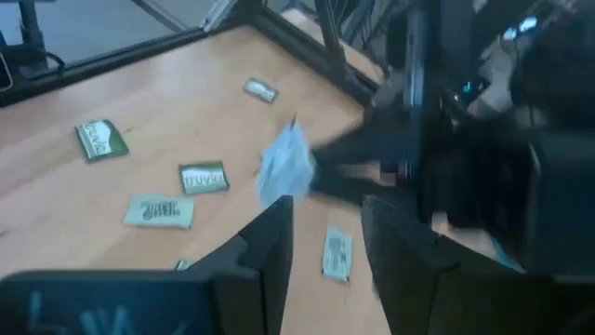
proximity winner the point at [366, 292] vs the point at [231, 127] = point at [366, 292]
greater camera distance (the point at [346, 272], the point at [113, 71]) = point at [113, 71]
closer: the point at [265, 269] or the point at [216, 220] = point at [265, 269]
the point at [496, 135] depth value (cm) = 14.0
